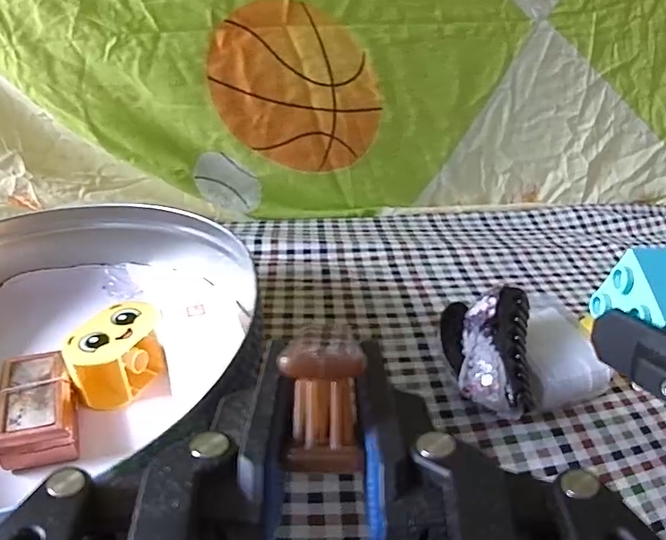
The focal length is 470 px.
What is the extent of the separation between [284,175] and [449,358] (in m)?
0.26

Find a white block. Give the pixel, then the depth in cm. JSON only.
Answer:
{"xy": [563, 358], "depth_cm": 24.0}

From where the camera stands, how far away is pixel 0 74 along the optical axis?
13.01 inches

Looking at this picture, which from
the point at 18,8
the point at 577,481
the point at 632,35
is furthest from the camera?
the point at 632,35

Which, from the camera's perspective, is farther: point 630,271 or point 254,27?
point 254,27

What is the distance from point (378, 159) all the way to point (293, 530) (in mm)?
345

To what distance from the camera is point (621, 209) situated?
0.47 meters

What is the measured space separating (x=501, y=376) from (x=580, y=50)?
1.242 feet

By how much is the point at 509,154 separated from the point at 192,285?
34.4 cm

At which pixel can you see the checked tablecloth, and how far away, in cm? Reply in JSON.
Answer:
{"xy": [376, 265], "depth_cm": 38.4}

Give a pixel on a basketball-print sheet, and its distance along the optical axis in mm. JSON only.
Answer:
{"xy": [292, 81], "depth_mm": 380}

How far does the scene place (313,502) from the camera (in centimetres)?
18.6

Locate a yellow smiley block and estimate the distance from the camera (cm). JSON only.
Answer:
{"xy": [115, 352], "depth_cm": 21.4}

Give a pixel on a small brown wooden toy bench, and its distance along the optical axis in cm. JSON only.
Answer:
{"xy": [324, 408], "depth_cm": 9.8}

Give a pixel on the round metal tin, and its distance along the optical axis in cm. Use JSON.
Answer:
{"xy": [215, 243], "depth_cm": 29.0}

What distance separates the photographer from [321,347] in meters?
0.11

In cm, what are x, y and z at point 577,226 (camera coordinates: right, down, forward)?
(26.3, -4.3, 45.7)

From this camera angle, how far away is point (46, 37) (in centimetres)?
31.7

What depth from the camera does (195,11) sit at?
0.33m

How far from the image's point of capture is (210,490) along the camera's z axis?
72 millimetres

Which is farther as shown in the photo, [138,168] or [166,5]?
[138,168]

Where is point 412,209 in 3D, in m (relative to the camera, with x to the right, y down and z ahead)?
(0.082, -0.062, 0.480)

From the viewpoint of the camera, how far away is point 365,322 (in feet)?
1.02
